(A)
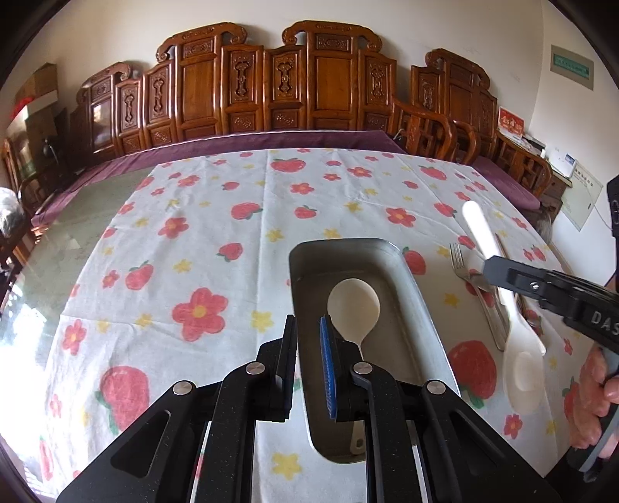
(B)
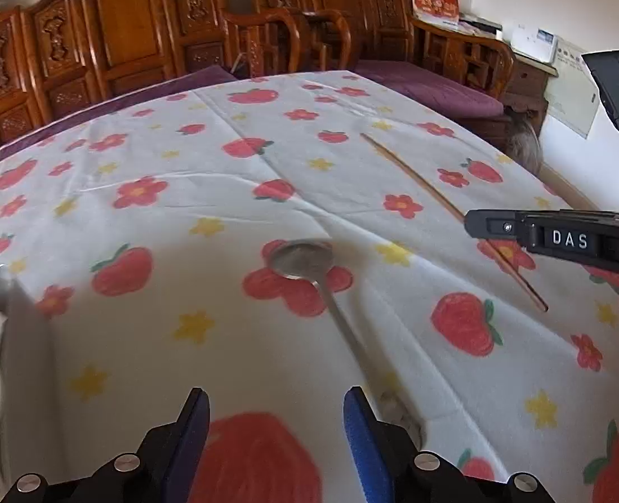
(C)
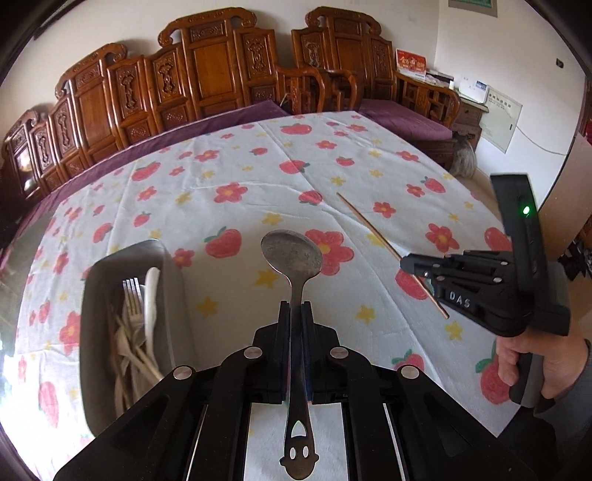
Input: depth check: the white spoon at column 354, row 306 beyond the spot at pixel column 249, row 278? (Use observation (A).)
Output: No.
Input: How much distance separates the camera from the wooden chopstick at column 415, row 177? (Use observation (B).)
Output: Approximately 33.4 centimeters.
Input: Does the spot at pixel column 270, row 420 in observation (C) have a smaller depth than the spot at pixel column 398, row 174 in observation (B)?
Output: Yes.
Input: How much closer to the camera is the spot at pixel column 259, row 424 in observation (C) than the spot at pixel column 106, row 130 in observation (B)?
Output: 27.6 centimeters.
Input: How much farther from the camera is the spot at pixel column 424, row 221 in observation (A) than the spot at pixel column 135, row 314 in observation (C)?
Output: 18.5 centimeters.
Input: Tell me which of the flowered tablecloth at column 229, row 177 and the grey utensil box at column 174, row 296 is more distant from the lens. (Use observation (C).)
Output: The flowered tablecloth.
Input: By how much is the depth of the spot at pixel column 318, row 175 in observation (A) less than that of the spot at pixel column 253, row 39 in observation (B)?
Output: 36.8 centimeters.
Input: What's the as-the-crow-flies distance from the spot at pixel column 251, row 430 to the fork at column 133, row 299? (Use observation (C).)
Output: Approximately 18.0 centimeters.
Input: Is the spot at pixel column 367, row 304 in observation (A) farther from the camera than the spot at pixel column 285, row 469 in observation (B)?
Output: Yes.
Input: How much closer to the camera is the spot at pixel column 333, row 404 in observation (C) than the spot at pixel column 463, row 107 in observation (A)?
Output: 83.5 centimeters.
